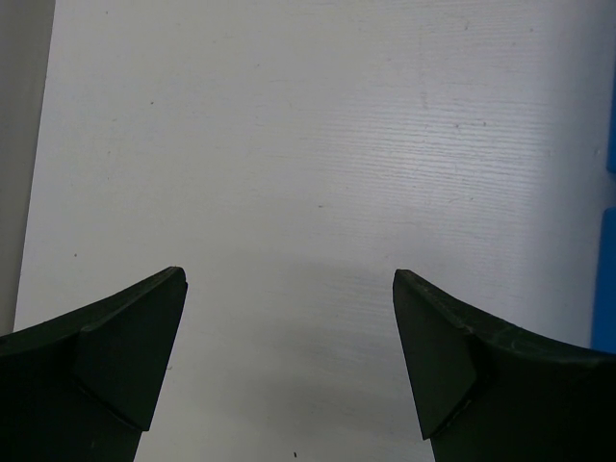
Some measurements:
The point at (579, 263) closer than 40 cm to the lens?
yes
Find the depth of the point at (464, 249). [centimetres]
27.1 cm
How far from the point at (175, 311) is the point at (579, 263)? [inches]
10.2 in
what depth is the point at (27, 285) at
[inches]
15.1 in
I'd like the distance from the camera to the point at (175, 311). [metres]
0.140 m
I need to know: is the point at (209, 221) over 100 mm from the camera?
yes
